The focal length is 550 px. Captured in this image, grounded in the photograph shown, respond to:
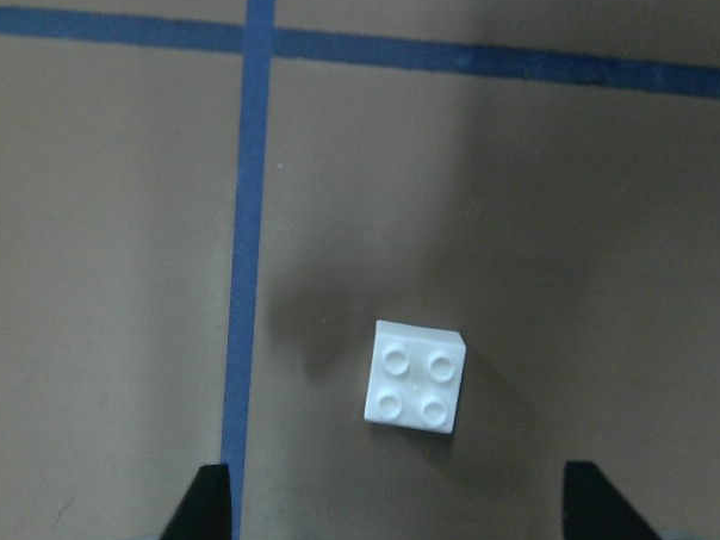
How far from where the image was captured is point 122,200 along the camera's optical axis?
8.10 inches

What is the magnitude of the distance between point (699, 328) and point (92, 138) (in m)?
0.23

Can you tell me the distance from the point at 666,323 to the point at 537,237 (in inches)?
2.29

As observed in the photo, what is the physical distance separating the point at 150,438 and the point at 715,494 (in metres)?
0.22

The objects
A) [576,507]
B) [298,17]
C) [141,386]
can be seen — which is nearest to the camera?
[576,507]

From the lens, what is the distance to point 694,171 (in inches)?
7.74

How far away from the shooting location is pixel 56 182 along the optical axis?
8.10 inches

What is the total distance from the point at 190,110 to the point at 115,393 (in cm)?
11.3

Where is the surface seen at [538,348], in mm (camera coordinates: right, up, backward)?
(67, -29, -207)

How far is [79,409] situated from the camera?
21.7cm

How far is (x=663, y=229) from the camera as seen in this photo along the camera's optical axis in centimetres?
20.0

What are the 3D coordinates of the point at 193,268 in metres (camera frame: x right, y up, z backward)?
(-0.063, 0.000, -0.208)

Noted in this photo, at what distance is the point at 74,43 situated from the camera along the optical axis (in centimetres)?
19.8

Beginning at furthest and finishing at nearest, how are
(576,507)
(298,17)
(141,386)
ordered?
(141,386)
(298,17)
(576,507)

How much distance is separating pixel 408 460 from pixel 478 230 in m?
0.09

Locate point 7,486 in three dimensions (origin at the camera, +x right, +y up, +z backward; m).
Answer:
(-0.143, -0.088, -0.222)

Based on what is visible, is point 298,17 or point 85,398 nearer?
point 298,17

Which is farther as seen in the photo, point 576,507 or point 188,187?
point 188,187

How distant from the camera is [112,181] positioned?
0.20 metres

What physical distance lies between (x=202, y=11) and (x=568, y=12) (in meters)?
0.13

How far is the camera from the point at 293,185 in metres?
0.20

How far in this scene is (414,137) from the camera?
19.8cm

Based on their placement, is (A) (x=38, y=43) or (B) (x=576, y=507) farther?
(A) (x=38, y=43)
